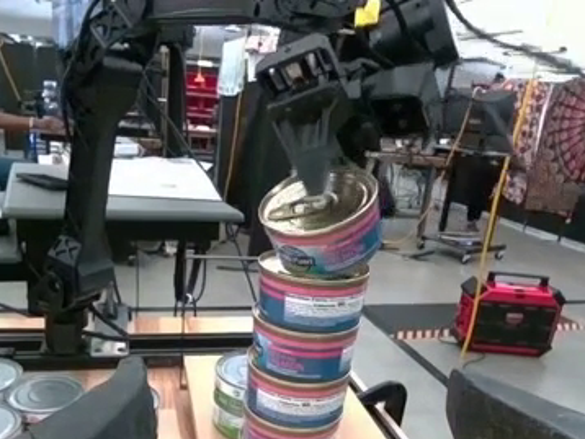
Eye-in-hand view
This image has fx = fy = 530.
> Please find the distance between the top tin at 321,224 and the gripper's fingertips.
Approx. 27.2 cm
